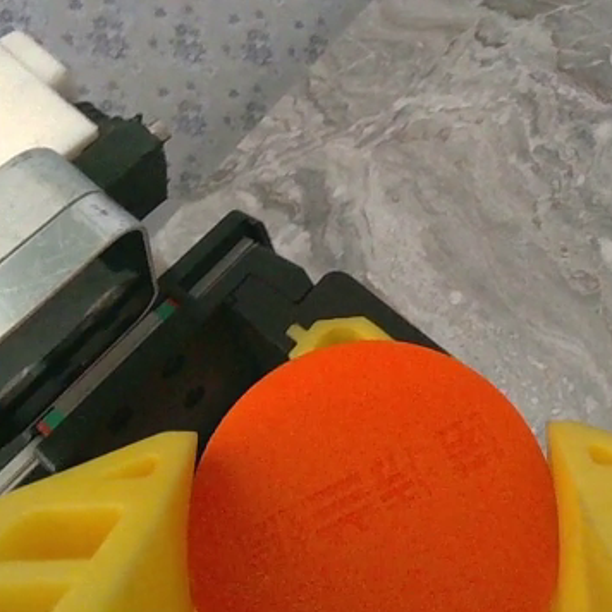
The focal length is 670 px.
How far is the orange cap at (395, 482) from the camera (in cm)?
8.5
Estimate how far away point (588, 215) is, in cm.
48.0
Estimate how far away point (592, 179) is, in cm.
49.7
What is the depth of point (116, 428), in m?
0.15
